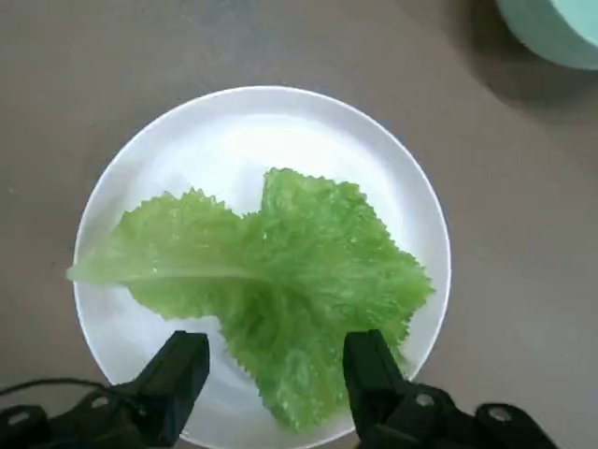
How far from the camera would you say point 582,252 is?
0.709 ft

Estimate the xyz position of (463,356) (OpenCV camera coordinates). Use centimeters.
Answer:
(9.7, 7.7, 21.4)

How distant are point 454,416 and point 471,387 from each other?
0.151 meters

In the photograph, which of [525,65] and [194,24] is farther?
[525,65]

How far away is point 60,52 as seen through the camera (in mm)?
173

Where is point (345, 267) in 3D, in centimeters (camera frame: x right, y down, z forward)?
(2.2, 2.0, 18.5)

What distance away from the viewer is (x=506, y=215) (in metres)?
0.208

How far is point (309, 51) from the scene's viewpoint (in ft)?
0.611

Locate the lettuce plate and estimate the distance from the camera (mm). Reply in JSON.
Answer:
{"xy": [121, 187], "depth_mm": 168}

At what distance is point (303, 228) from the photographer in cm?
18.4

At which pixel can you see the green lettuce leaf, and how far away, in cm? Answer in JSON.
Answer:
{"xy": [280, 282], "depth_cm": 18.0}

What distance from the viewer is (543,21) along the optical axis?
0.152 metres

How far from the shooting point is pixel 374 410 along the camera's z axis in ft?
0.328

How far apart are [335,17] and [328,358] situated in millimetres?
176

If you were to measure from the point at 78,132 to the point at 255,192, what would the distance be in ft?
0.301

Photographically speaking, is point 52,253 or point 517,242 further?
point 517,242

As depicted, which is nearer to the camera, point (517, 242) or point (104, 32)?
point (104, 32)

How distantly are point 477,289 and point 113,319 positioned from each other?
0.200 metres

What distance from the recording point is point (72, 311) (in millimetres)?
186
